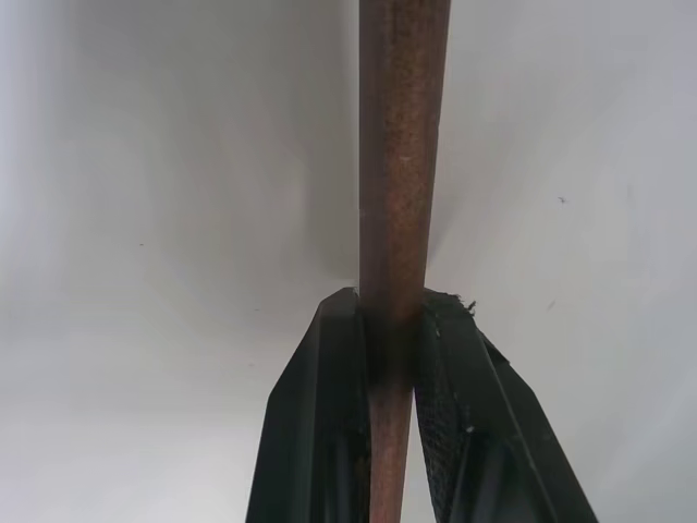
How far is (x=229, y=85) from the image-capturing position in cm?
9.3

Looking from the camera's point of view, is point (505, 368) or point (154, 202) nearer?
point (505, 368)

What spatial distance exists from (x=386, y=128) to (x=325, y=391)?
0.041 m

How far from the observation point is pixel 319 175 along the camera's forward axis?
0.337 feet

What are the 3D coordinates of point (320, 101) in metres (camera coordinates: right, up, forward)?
(-0.006, 0.036, 0.096)

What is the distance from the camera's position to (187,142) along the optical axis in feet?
0.321

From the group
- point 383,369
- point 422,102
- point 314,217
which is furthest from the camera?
point 314,217

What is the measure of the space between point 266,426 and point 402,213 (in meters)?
0.039

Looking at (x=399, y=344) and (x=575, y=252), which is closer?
(x=399, y=344)

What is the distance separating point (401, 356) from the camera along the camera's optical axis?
3.32 inches

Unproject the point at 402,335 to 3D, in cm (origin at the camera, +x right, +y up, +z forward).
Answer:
(1.0, -1.3, 8.2)

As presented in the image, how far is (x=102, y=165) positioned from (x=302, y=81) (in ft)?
0.165

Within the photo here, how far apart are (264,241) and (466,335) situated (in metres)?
0.057

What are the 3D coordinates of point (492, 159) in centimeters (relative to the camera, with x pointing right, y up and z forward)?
(3.4, 2.5, 10.2)

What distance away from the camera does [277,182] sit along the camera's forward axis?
10.3 centimetres

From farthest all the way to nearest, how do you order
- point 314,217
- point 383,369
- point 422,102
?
point 314,217
point 383,369
point 422,102

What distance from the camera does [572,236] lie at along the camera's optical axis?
0.115m

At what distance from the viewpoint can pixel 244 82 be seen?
9.3cm

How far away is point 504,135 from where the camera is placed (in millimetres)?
99

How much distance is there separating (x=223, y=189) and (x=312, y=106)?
0.029m

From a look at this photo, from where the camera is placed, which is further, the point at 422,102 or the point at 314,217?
the point at 314,217

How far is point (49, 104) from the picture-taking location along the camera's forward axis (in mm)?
92
